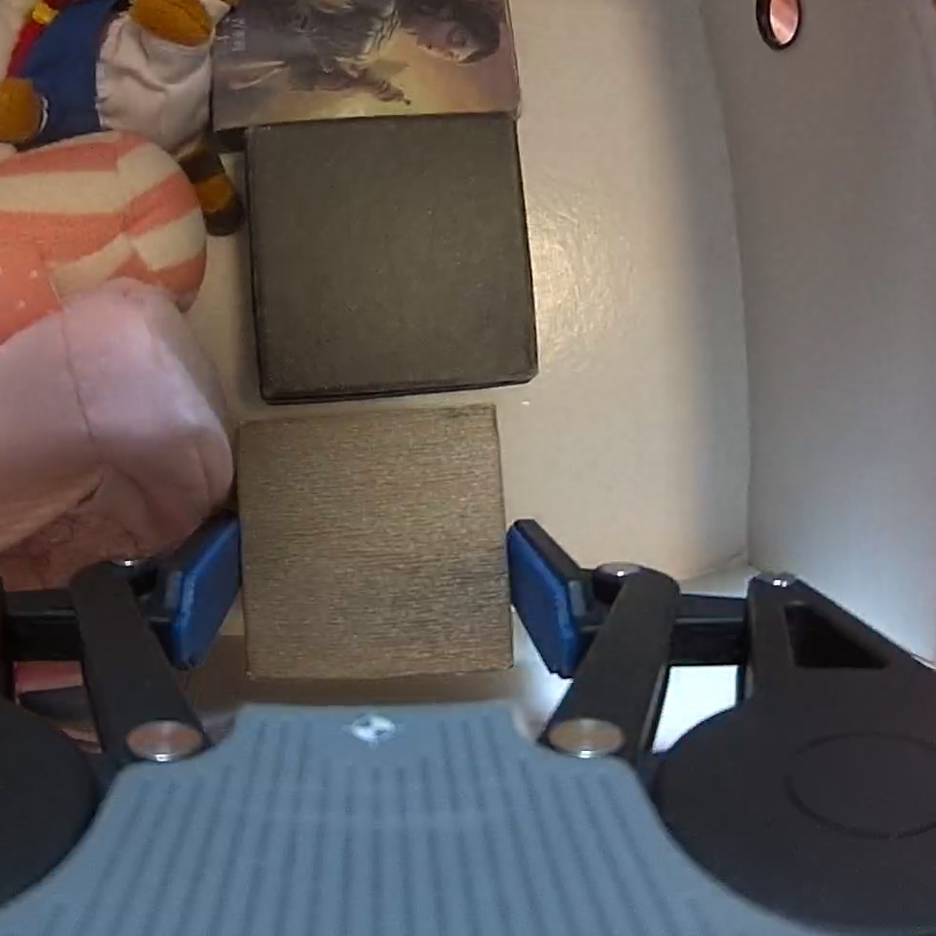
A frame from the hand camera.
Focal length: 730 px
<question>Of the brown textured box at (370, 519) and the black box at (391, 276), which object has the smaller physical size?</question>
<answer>the brown textured box</answer>
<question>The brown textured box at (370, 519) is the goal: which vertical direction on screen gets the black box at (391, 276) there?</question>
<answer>down</answer>
